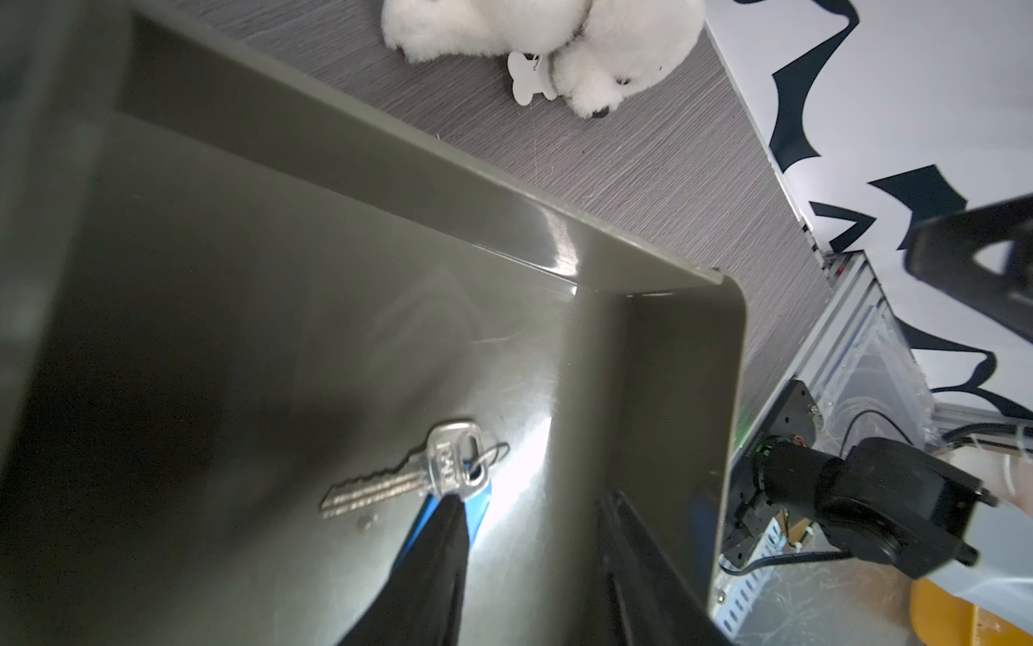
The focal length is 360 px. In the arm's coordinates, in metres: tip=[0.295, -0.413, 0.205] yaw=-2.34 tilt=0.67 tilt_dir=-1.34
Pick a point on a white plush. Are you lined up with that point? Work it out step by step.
White plush: at (615, 46)
Spot straight below the gripper: (484, 468)
Offset right in the picture ~ 0.113 m
Offset up in the picture ~ 0.236 m
Picture right, in the arm's axes = (cos(yaw), sin(yaw)) = (cos(-2.34), sin(-2.34)) = (-0.696, -0.718)
Picture up, in the arm's axes = (-sin(yaw), cos(yaw)) = (0.718, -0.696)
Move = offset right * picture right + offset up * picture up = 0.113 * (-0.696, -0.718) + 0.236 * (0.718, -0.696) = (0.091, -0.245) m
Target = tip + move = (0.295, -0.413) + (0.091, -0.245) = (0.386, -0.658) m
Length of the move = sqrt(0.091**2 + (-0.245)**2) = 0.261 m
Lined up (within 0.02 m)? 0.261 >= 0.02, so no
